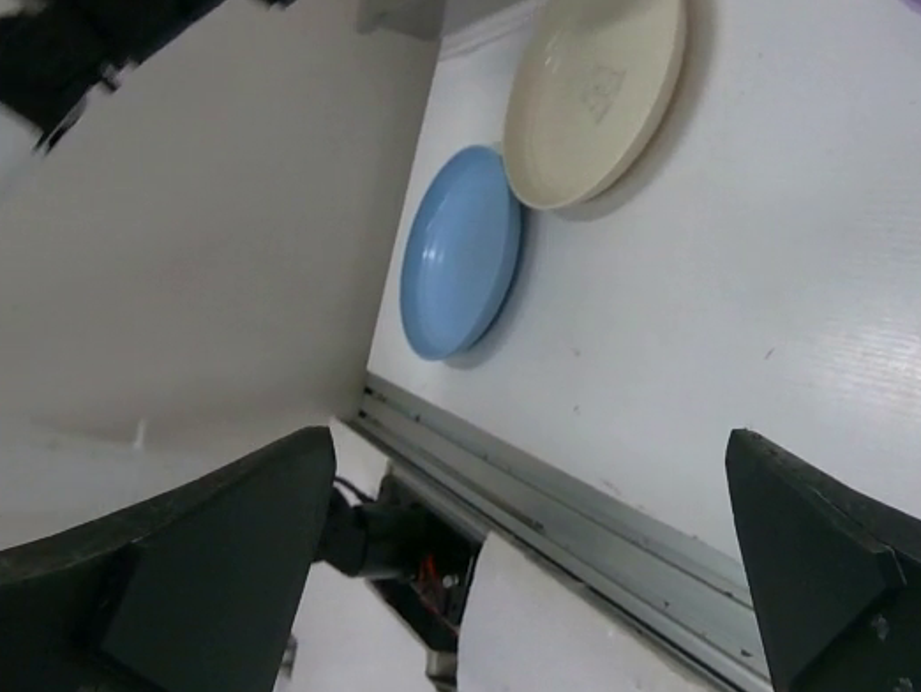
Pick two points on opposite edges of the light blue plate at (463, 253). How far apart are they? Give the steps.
Physical size ≈ 19.6 cm
Opposite edges: (436, 360), (489, 148)
Apparent size = sqrt((489 - 436)^2 + (360 - 148)^2) = 219 px
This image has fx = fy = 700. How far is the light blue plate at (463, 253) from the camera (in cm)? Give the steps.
Depth = focal length * physical size / apparent size = 700 * 19.6 / 219 = 62.6 cm
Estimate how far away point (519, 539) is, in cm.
52.1
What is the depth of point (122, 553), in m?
0.080
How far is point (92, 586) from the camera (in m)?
0.073
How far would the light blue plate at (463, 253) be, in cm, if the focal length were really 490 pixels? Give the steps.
Depth = focal length * physical size / apparent size = 490 * 19.6 / 219 = 43.9 cm
